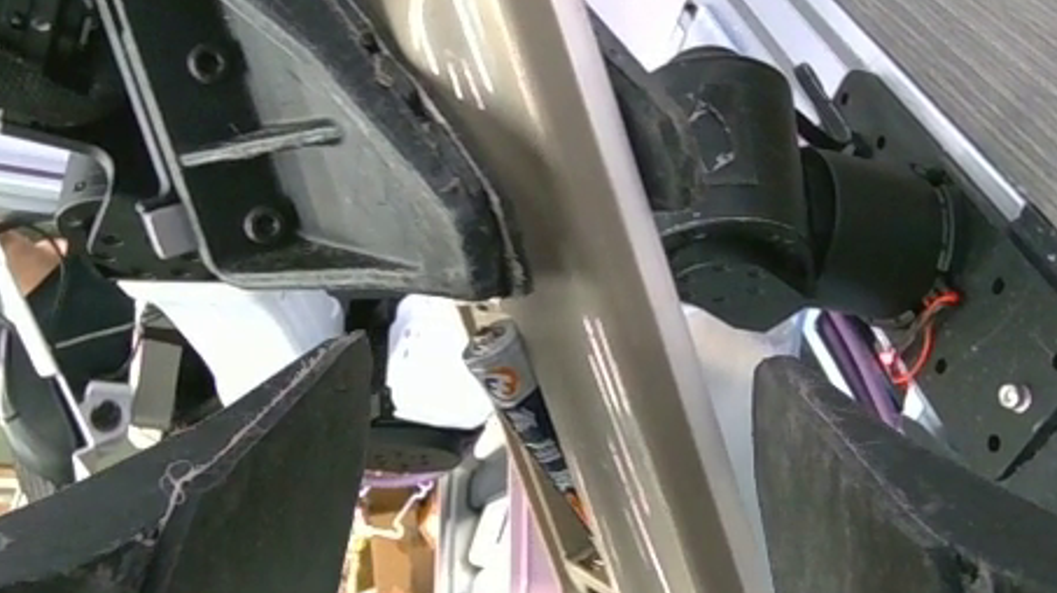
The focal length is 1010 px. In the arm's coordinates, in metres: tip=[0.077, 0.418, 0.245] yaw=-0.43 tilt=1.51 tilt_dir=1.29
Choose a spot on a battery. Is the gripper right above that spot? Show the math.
Battery: at (500, 360)
Spot straight below the gripper: (556, 371)
Error right in the image ≈ -0.004 m
Error up in the image ≈ 0.002 m
Image right, in the arm's axes = (cos(yaw), sin(yaw)) = (cos(-0.43), sin(-0.43)) = (0.909, -0.417)
Image up, in the arm's axes = (-sin(yaw), cos(yaw)) = (0.417, 0.909)
Move = error right × image right + error up × image up = -0.004 × (0.909, -0.417) + 0.002 × (0.417, 0.909) = (-0.003, 0.003) m
Goal = tip + move = (0.077, 0.418) + (-0.003, 0.003) = (0.074, 0.421) m
Distance to move = √((-0.003)² + 0.003²) = 0.004 m
Lined up (within 0.02 m)? 0.004 < 0.02, so yes
